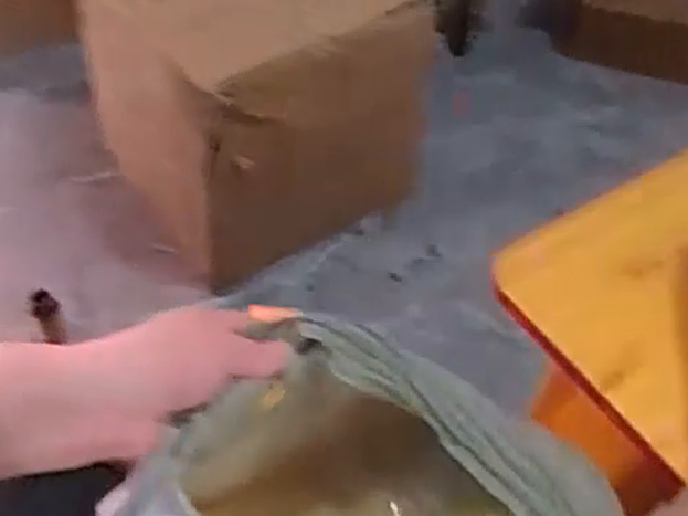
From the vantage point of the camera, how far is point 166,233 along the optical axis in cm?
195.6

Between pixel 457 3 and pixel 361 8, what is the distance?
66.1 centimetres

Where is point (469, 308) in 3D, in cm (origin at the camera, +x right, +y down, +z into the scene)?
(26.2, 10.6, 180.2)

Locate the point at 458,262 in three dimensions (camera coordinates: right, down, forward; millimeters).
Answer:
(242, 9, 1823)

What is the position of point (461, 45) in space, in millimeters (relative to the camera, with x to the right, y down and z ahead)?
(300, -544, 2192)

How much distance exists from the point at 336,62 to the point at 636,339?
2.831 feet

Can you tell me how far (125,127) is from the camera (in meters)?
1.94

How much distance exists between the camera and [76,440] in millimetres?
409

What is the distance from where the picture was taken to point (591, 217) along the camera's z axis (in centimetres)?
98.7

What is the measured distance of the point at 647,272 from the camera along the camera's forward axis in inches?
34.85

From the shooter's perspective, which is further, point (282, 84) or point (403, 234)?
point (403, 234)

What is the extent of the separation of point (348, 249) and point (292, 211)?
0.535 ft

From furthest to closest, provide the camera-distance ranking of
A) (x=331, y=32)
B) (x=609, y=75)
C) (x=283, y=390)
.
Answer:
1. (x=609, y=75)
2. (x=331, y=32)
3. (x=283, y=390)

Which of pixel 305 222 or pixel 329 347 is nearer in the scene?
pixel 329 347

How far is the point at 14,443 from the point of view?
401mm

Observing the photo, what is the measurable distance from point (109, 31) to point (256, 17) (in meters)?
0.33

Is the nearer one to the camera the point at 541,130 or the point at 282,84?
the point at 282,84

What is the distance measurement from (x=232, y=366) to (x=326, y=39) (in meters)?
1.11

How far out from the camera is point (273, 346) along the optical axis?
0.49 metres

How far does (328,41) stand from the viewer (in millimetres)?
1487

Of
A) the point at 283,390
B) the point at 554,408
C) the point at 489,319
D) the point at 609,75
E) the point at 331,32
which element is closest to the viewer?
the point at 283,390

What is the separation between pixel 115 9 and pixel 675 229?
3.599ft

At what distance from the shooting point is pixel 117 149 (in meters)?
1.96
